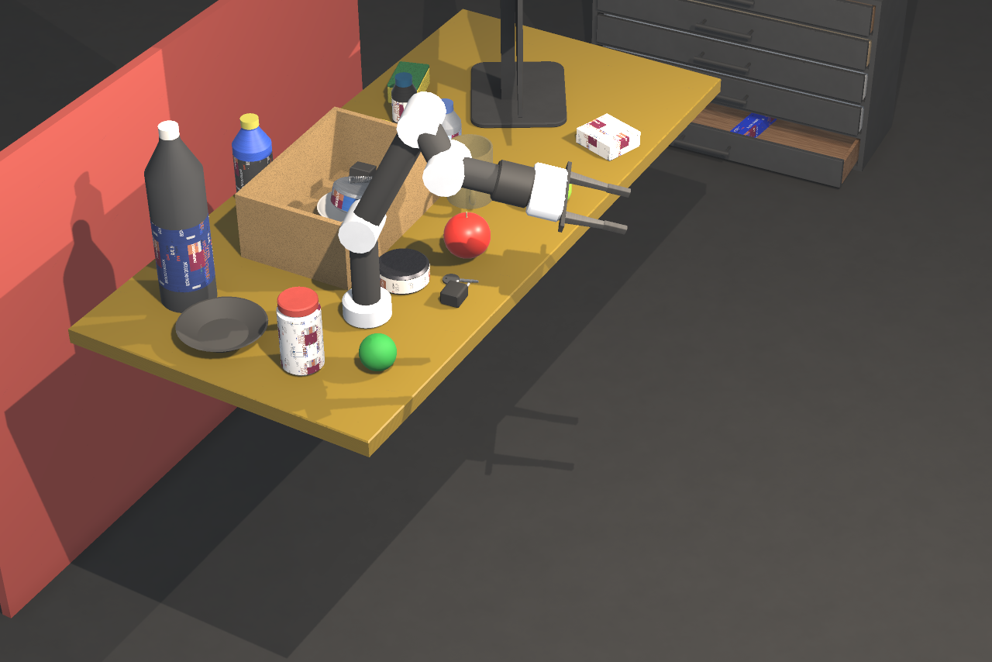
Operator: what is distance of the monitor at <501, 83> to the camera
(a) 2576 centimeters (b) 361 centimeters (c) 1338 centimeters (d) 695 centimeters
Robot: (b) 361 centimeters
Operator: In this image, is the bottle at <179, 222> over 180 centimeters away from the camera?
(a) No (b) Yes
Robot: (b) Yes
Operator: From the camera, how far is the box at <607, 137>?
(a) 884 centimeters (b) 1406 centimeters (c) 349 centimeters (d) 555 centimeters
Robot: (c) 349 centimeters
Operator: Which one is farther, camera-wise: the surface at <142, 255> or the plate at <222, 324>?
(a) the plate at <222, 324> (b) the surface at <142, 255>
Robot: (b) the surface at <142, 255>
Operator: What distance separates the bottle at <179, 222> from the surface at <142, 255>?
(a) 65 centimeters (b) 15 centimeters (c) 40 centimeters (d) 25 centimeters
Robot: (a) 65 centimeters
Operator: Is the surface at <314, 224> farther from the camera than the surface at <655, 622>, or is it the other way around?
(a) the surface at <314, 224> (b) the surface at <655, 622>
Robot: (b) the surface at <655, 622>
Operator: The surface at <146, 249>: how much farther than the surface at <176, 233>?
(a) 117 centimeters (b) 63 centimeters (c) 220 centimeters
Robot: (b) 63 centimeters
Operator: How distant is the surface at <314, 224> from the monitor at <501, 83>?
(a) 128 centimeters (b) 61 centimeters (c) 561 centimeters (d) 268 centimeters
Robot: (b) 61 centimeters
